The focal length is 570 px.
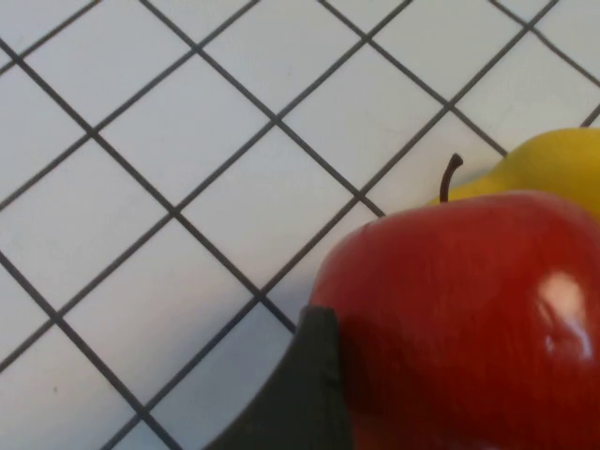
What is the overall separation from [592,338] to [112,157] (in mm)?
160

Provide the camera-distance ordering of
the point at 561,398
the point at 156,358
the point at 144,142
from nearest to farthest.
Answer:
the point at 561,398, the point at 156,358, the point at 144,142

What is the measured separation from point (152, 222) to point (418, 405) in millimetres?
123

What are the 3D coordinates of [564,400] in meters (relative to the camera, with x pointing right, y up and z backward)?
(0.039, -0.024, -0.083)

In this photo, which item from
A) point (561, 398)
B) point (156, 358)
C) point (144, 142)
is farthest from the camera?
point (144, 142)

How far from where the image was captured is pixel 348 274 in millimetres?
112

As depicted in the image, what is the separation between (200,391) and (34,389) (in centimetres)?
4.9

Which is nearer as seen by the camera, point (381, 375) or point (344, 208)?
point (381, 375)

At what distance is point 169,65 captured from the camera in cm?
20.9

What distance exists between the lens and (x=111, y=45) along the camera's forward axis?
8.26 inches

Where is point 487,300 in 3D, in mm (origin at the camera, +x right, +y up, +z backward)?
(30, -10, -91)

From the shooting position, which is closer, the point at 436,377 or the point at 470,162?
the point at 436,377

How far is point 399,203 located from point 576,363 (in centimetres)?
11.7

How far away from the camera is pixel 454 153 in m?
0.20

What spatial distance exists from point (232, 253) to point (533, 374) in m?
0.12

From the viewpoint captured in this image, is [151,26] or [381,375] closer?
[381,375]

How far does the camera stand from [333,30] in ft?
0.71

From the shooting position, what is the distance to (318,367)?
89 millimetres

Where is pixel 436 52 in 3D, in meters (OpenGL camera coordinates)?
(0.053, 0.070, -0.216)

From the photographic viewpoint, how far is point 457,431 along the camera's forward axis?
0.294ft

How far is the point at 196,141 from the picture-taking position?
0.657 ft

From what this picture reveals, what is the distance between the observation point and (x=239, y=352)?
0.18 metres

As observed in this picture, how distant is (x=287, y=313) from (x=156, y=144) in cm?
7.5
